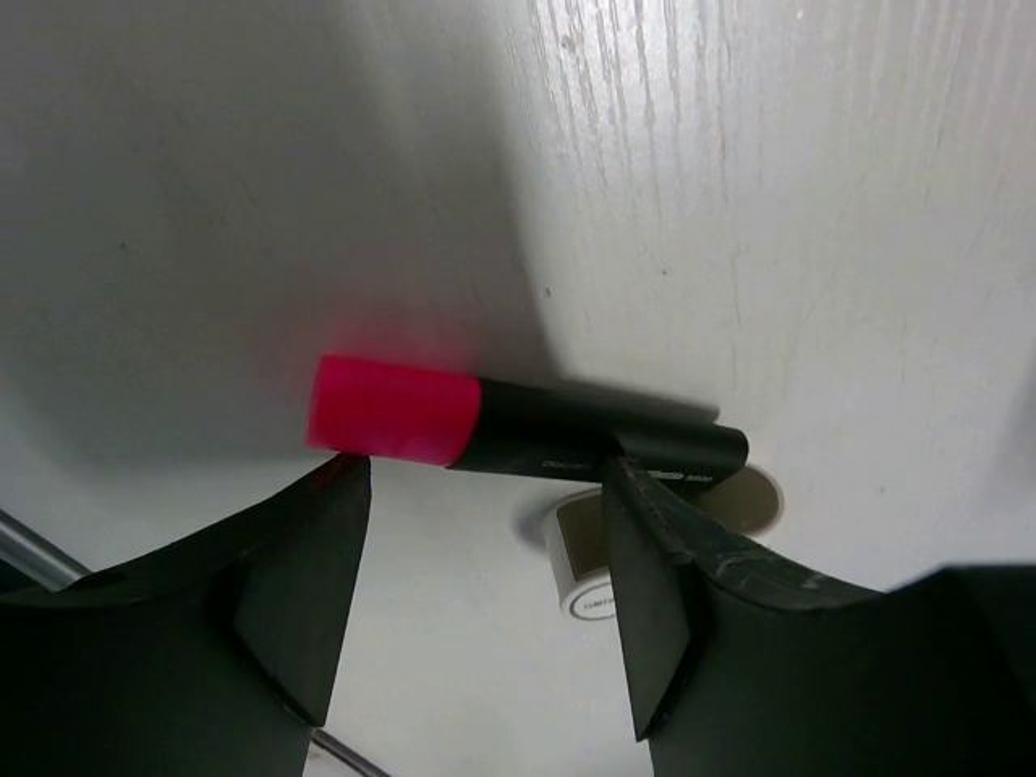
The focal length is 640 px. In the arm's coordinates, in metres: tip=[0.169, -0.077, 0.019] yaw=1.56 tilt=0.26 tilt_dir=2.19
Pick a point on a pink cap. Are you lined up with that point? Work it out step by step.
Pink cap: at (394, 410)
Where the gripper would land: (483, 466)
Error right in the picture ≈ -0.018 m
Error up in the picture ≈ 0.024 m
Picture right, in the arm's axes = (cos(yaw), sin(yaw)) = (cos(1.56), sin(1.56)) = (0.011, 1.000)
Picture up, in the arm's axes = (-sin(yaw), cos(yaw)) = (-1.000, 0.011)
Move = error right × picture right + error up × picture up = -0.018 × (0.011, 1.000) + 0.024 × (-1.000, 0.011) = (-0.024, -0.018) m
Target = tip + move = (0.169, -0.077) + (-0.024, -0.018) = (0.145, -0.095) m
Distance to move = √((-0.024)² + (-0.018)²) = 0.030 m
Lined up (within 0.02 m)? 0.030 ≥ 0.02, so no
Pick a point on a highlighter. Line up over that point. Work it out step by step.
Highlighter: at (534, 429)
Where the gripper would land: (483, 466)
Error right in the picture ≈ 0.012 m
Error up in the picture ≈ 0.013 m
Picture right, in the arm's axes = (cos(yaw), sin(yaw)) = (cos(1.56), sin(1.56)) = (0.011, 1.000)
Picture up, in the arm's axes = (-sin(yaw), cos(yaw)) = (-1.000, 0.011)
Move = error right × picture right + error up × picture up = 0.012 × (0.011, 1.000) + 0.013 × (-1.000, 0.011) = (-0.013, 0.012) m
Target = tip + move = (0.169, -0.077) + (-0.013, 0.012) = (0.156, -0.065) m
Distance to move = √((-0.013)² + 0.012²) = 0.018 m
Already lined up (within 0.02 m)? 0.018 < 0.02, so yes
